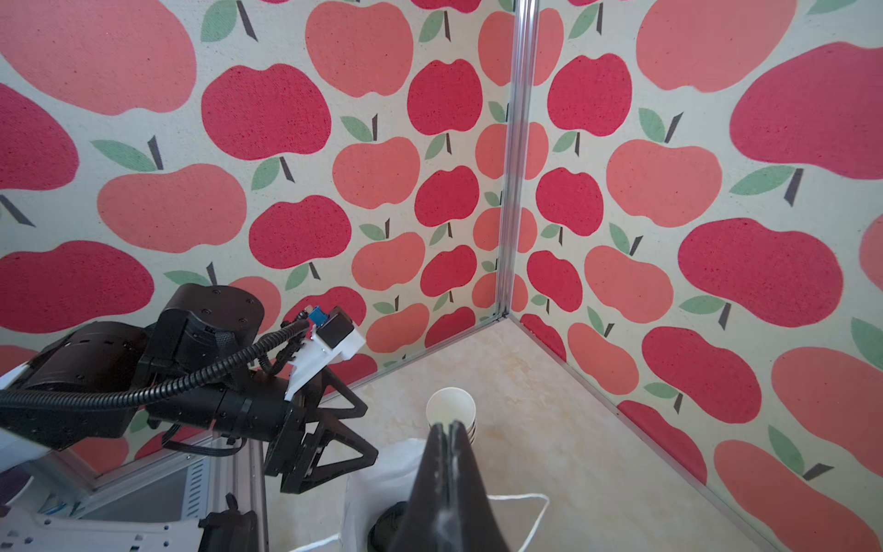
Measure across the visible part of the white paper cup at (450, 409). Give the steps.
True size ≈ 8.9 cm
Opposite edges: (428, 400), (475, 419)
Size in the image = √((475 - 428)² + (419 - 400)²) = 51 px
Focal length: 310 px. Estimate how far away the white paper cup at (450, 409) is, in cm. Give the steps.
Depth = focal length × true size / size in the image = 310 × 8.9 / 51 = 54.1 cm
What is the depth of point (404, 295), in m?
0.823
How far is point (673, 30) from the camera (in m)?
0.480
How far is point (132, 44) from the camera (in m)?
0.413
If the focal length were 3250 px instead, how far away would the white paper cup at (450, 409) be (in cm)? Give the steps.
Depth = focal length × true size / size in the image = 3250 × 8.9 / 51 = 567.2 cm
